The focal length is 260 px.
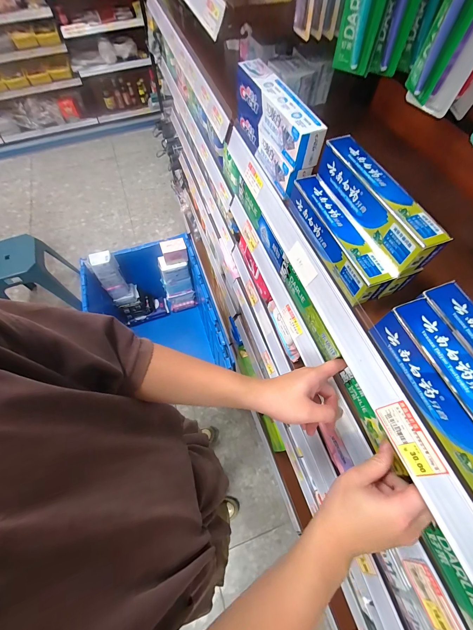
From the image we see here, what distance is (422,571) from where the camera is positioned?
1.083 feet

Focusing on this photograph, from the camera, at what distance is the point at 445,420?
9.19 inches

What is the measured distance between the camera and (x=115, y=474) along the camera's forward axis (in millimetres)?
296

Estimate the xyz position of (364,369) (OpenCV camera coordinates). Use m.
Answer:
(0.149, 0.064, 0.305)

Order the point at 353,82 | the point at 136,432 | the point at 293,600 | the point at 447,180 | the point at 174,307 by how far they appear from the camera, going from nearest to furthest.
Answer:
1. the point at 293,600
2. the point at 136,432
3. the point at 447,180
4. the point at 353,82
5. the point at 174,307

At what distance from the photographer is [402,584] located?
16.26 inches

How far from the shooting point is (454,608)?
0.310 meters

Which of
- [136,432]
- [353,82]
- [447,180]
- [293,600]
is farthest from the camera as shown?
[353,82]

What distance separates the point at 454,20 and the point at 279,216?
0.793ft

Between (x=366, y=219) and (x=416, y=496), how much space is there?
0.302 metres

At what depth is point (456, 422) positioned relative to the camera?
224mm

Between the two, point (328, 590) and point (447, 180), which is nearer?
point (328, 590)

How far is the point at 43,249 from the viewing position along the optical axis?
1.702 metres

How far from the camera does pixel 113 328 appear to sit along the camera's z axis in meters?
0.370

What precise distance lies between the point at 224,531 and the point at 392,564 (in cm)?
31.4

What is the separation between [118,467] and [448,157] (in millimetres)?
682

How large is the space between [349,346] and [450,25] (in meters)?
0.308

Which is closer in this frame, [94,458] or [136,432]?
[94,458]

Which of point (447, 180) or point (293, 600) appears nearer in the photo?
point (293, 600)

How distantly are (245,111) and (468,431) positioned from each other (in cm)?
52.5

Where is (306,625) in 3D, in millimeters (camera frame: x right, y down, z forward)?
(72, 323, 272)

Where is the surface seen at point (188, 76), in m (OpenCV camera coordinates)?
(-0.129, -0.639, 0.700)

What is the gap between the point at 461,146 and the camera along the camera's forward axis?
1.390 ft
